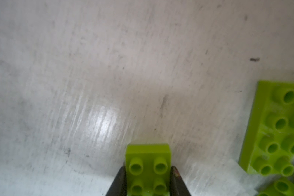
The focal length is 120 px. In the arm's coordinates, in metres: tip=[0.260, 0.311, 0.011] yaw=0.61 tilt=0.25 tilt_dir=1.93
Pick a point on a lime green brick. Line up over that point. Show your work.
Lime green brick: at (148, 155)
Spot straight below the gripper: (149, 175)
Offset right in the image ≈ -0.001 m
Offset up in the image ≈ 0.019 m
Image right, in the arm's axes = (cos(yaw), sin(yaw)) = (cos(0.61), sin(0.61)) = (0.820, 0.573)
Image up, in the arm's axes = (-sin(yaw), cos(yaw)) = (-0.573, 0.820)
Move = offset right · image right + offset up · image up = -0.001 · (0.820, 0.573) + 0.019 · (-0.573, 0.820) = (-0.012, 0.015) m
Target = tip + move = (0.260, 0.311) + (-0.012, 0.015) = (0.248, 0.326) m
Length of the move = √((-0.012)² + 0.015²) = 0.019 m
Already lined up (within 0.02 m)? 0.019 < 0.02, so yes
